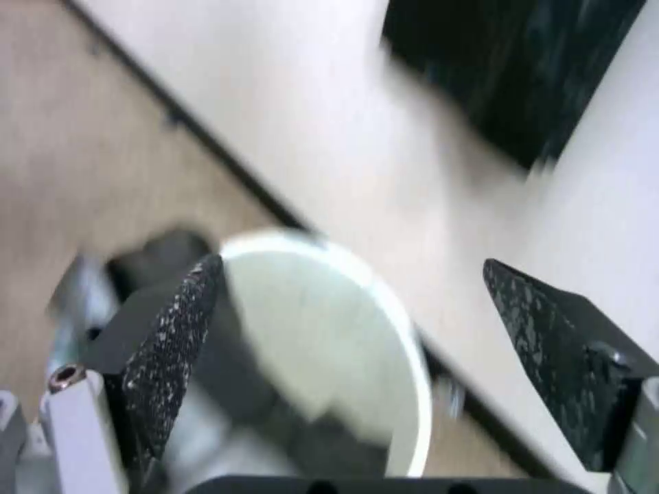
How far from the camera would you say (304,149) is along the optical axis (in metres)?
0.723

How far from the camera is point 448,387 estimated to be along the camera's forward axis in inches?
25.93

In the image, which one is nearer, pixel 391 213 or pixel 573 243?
pixel 573 243

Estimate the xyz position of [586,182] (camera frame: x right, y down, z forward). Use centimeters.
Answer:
(33.2, -6.2, 42.4)

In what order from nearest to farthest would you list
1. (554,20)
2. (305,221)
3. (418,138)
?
(554,20), (418,138), (305,221)

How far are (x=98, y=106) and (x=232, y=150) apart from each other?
1.488 feet

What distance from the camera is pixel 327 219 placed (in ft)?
2.458

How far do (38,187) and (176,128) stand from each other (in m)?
0.367

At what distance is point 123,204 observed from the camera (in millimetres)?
799

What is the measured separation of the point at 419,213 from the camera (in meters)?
0.597

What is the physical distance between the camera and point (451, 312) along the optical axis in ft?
2.033

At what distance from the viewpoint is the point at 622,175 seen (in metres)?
0.398

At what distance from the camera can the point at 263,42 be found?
0.695m

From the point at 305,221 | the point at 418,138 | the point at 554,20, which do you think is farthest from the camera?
the point at 305,221

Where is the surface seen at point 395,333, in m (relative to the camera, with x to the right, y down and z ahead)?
(0.074, 0.072, 0.369)

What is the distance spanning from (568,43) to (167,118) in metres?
1.035

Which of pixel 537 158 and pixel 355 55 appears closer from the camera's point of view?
pixel 537 158

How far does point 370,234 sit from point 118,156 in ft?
2.290

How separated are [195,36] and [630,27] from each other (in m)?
0.837

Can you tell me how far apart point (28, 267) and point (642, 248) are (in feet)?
3.309

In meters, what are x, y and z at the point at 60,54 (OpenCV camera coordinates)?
(-0.877, -0.476, 1.094)

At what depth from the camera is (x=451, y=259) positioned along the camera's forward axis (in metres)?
0.585
